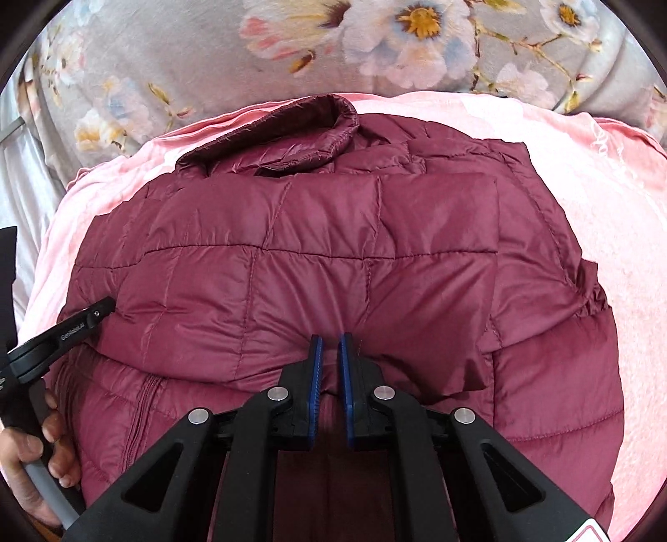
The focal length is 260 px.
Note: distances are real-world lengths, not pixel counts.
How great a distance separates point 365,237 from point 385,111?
264 mm

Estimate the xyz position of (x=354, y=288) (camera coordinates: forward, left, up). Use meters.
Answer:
(0.117, -0.008, -0.004)

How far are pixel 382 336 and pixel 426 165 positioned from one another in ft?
0.389

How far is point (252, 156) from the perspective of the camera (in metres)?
0.261

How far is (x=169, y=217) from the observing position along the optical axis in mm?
155

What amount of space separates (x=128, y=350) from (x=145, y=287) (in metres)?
0.043

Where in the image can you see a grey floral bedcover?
[188, 54]

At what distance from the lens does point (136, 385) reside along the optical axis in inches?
4.38

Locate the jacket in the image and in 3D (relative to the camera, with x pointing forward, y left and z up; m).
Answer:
(334,259), at (0.123, 0.001, 0.010)

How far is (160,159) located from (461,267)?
0.561 metres

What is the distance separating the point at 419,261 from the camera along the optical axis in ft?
0.359

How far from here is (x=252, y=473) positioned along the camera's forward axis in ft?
0.141

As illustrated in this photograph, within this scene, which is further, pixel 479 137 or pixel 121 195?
pixel 121 195

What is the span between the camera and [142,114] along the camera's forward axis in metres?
0.346

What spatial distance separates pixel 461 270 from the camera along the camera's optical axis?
0.330 ft

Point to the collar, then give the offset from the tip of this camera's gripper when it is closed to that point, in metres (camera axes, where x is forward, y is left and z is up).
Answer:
[292,134], offset (0.122, 0.049, 0.197)

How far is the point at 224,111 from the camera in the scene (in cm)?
37.6

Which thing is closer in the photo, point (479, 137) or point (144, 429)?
point (144, 429)

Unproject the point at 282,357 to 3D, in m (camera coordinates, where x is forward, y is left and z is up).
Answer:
(0.111, 0.024, -0.035)

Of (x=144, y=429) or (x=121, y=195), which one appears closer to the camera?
(x=144, y=429)
